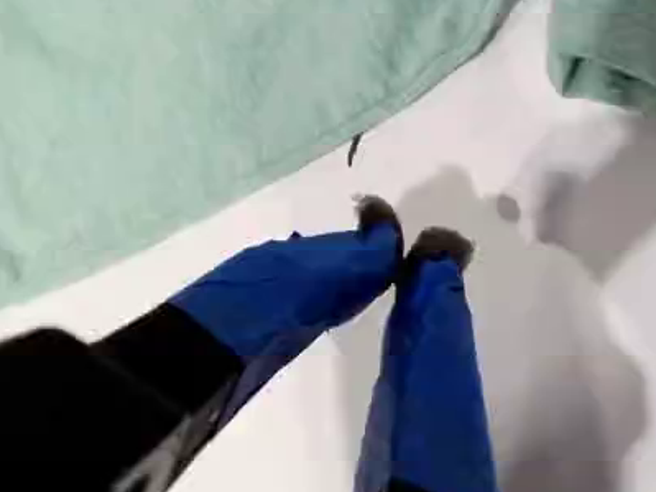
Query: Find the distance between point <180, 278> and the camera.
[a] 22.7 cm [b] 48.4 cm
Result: [a] 22.7 cm
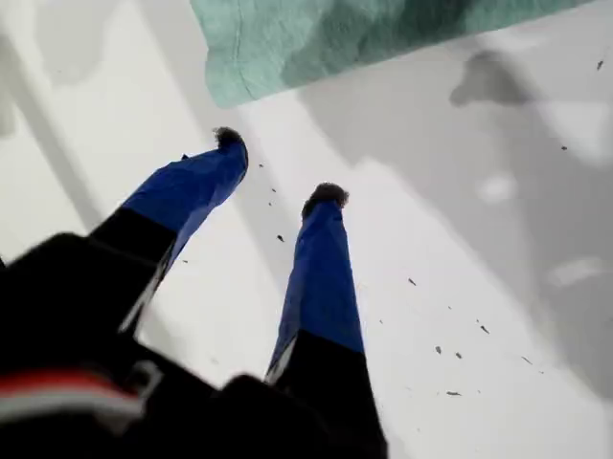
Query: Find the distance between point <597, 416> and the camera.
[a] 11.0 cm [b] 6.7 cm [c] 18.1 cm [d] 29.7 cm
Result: [c] 18.1 cm
